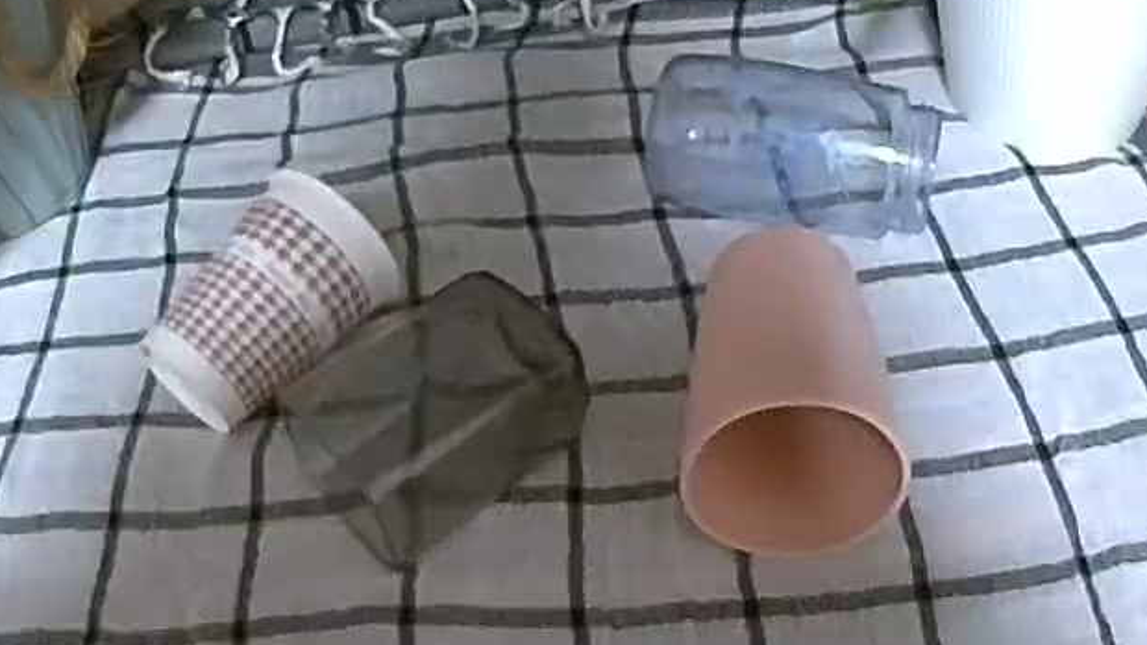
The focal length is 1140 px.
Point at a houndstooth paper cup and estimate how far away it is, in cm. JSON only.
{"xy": [302, 265], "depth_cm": 44.0}
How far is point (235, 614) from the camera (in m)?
0.394
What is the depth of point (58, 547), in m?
0.422
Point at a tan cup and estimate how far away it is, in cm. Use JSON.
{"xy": [785, 450], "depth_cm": 40.4}
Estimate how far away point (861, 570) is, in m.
0.376
